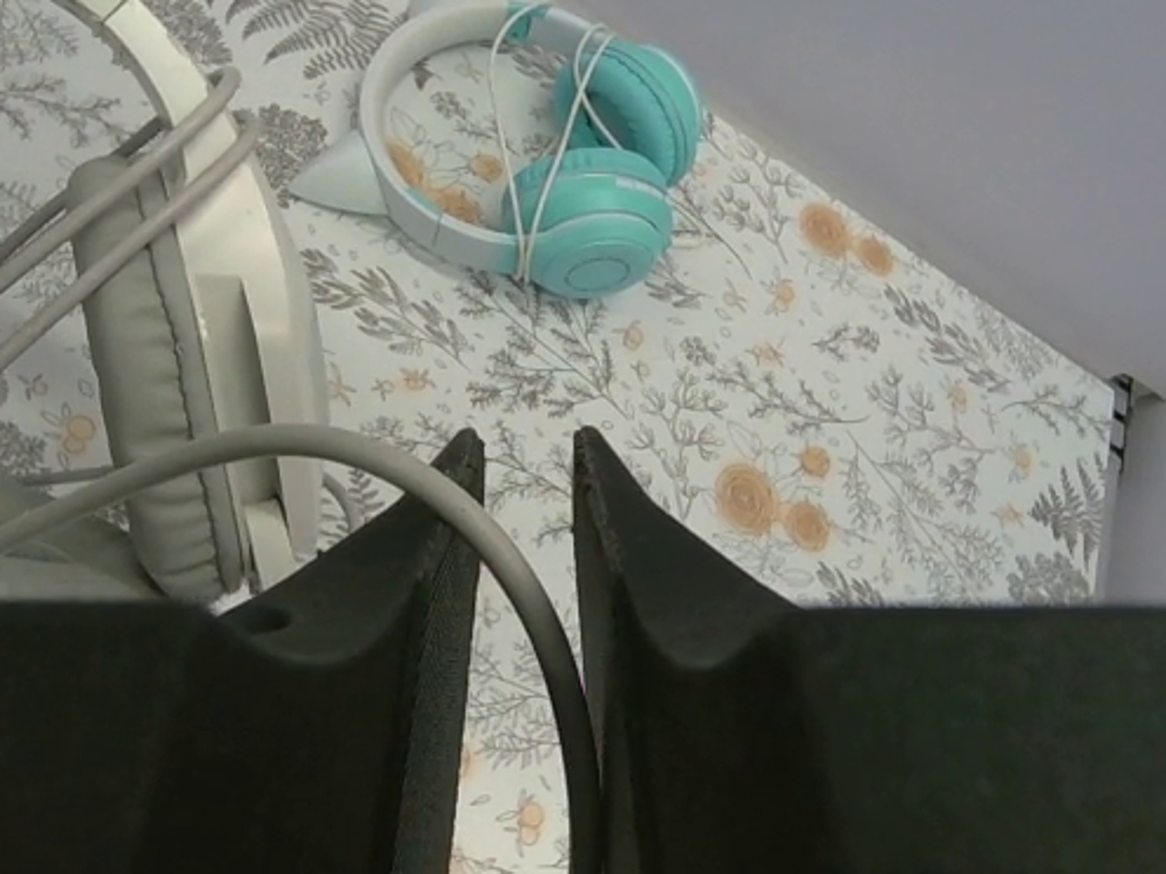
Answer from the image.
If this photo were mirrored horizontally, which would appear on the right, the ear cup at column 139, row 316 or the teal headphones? The ear cup.
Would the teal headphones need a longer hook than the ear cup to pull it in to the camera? Yes.
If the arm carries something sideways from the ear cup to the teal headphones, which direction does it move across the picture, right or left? Right.
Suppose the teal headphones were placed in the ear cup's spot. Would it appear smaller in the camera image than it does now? No.
